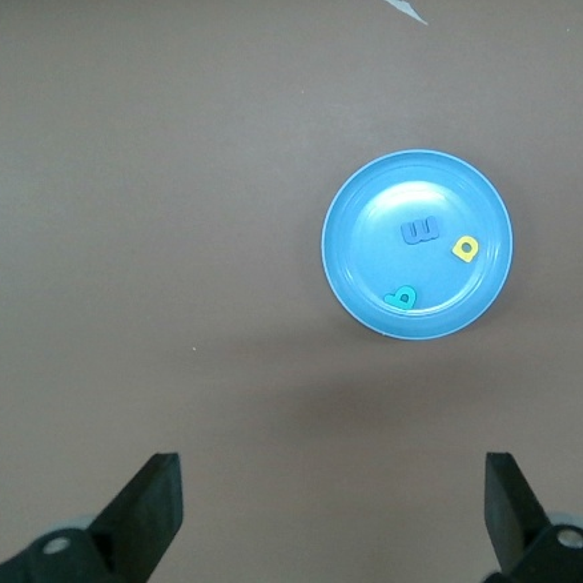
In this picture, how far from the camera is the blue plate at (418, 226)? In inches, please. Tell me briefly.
It's 21.6 in away.
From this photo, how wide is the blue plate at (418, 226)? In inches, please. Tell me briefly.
It measures about 7.8 in.
